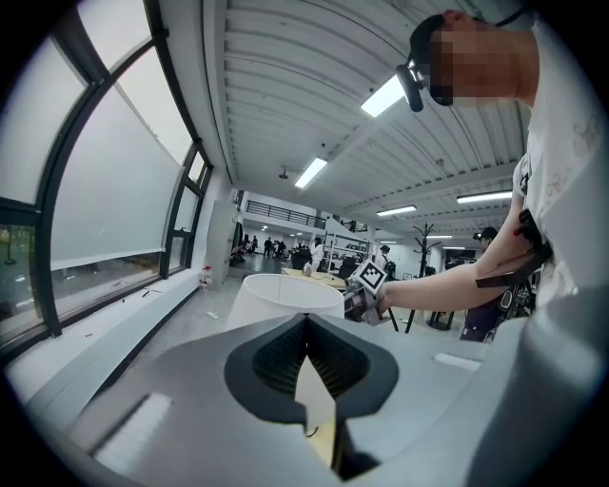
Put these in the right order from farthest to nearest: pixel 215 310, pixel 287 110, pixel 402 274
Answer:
pixel 402 274 → pixel 215 310 → pixel 287 110

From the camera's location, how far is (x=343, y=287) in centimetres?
196.9

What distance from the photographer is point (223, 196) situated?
125.34 inches

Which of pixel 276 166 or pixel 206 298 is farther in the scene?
pixel 276 166

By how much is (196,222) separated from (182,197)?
755 mm

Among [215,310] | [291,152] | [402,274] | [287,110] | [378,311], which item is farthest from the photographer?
[402,274]

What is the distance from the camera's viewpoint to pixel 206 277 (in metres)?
2.402

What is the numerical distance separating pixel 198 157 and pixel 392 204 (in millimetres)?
4536

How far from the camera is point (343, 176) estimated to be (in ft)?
9.692

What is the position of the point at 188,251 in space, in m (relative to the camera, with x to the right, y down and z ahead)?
(-2.263, 0.161, 2.395)

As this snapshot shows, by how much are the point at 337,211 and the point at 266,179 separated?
2.434 meters

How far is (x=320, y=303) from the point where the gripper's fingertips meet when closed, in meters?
0.131

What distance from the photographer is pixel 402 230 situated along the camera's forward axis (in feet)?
14.219

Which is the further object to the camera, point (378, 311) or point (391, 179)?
point (391, 179)

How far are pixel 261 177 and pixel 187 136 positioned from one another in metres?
2.254

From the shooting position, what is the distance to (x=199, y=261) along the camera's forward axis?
247.4cm

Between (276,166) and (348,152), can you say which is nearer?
(348,152)

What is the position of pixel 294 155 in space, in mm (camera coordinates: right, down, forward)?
(-177, -1698, 2512)

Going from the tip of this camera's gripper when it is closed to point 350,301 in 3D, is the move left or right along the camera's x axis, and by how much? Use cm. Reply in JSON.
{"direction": "right", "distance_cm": 10.0}

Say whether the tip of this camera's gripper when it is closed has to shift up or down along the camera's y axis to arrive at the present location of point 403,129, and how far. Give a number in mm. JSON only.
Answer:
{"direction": "up", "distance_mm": 1547}

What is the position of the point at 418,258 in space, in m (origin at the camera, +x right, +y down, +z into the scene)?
(3.763, 0.488, 3.986)

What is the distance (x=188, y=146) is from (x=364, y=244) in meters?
4.866

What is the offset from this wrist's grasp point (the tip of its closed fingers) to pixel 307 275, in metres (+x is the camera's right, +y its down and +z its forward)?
(0.057, 0.449, 2.109)

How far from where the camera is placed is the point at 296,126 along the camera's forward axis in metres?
1.758

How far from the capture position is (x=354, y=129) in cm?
163.3

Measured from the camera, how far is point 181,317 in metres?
1.405

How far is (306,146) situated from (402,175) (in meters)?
1.927
